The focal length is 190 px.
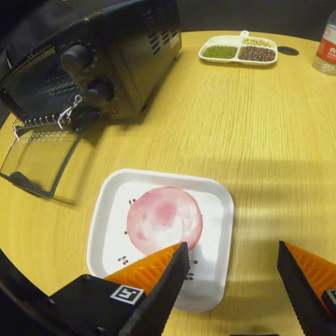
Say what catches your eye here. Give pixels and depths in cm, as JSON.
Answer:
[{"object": "white divided dish", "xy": [239, 50], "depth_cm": 29.7}, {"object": "black toaster oven", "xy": [103, 62], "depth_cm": 17.9}, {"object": "round wooden table", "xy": [280, 130], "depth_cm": 19.3}, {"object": "small dark disc", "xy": [287, 50], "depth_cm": 29.0}, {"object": "white square plate", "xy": [209, 230], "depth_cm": 16.4}]

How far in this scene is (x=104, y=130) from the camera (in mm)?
296

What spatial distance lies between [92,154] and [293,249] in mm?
283

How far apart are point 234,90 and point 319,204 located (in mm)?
220

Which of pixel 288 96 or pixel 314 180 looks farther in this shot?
pixel 288 96

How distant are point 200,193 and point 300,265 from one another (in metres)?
0.12

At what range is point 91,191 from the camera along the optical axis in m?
0.24

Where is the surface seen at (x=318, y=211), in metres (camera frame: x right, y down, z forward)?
(0.138, 0.050, 0.132)

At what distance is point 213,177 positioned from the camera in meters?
0.19

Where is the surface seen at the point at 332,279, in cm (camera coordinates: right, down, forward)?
(7.8, 7.2, 5.4)

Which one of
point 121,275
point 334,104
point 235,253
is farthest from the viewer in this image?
point 334,104

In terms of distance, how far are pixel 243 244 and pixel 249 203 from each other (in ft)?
0.15

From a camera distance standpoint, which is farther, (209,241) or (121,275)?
(209,241)

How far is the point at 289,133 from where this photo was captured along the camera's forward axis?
0.19 m

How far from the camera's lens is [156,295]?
76 mm

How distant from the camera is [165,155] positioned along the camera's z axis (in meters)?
0.23

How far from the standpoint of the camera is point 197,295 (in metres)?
0.14

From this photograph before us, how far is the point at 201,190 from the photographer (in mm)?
186
